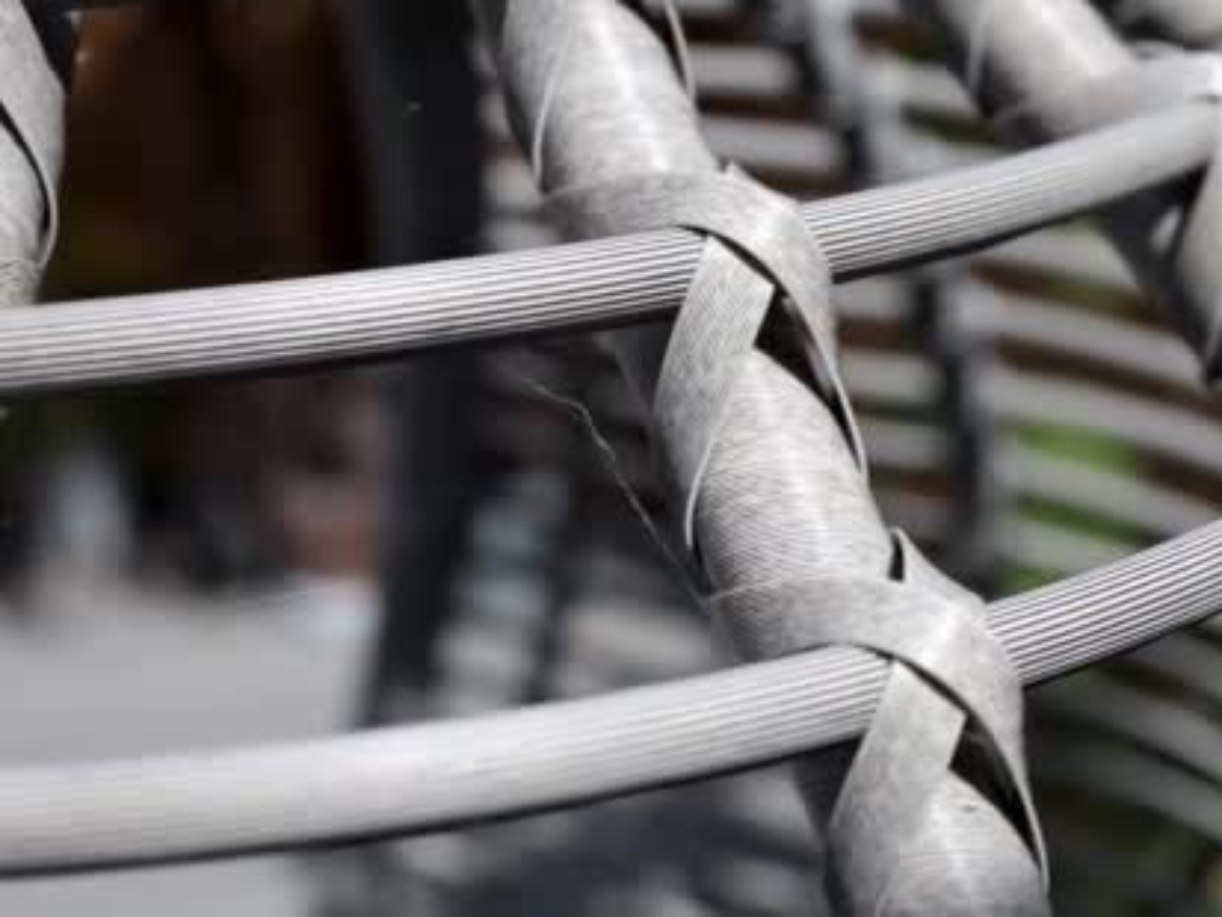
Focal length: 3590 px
**Question:** Tell me how far into the scene the woven knot at (717, 300) sits, measured from the camera. (in inches) Reply in plain English.
**Answer:** The distance between the lens and the woven knot at (717, 300) is 16.0 inches.

**Question:** What is the longest measurement of the woven knot at (717, 300), in inches? Reply in plain English.
**Answer:** The real-world length of the woven knot at (717, 300) comes to approximately 1.7 inches.

